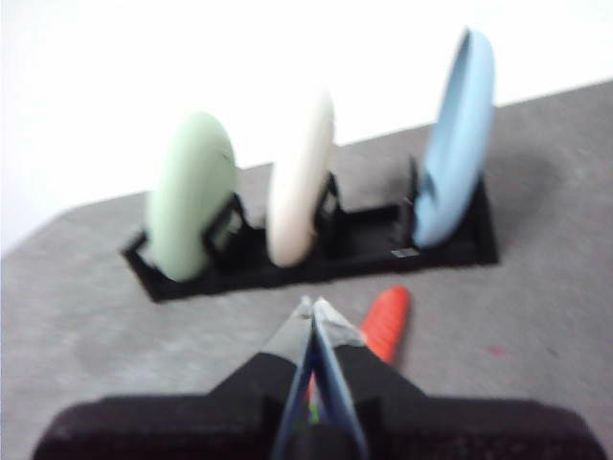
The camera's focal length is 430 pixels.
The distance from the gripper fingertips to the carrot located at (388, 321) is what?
~0.231 m
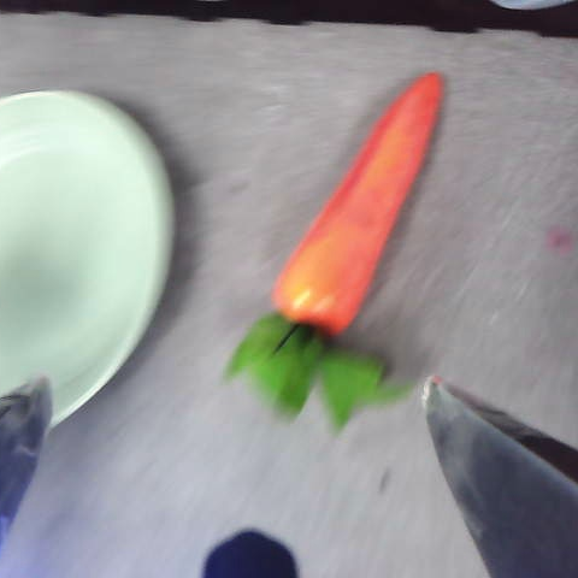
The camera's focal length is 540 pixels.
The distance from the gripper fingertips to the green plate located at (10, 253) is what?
~0.254 m
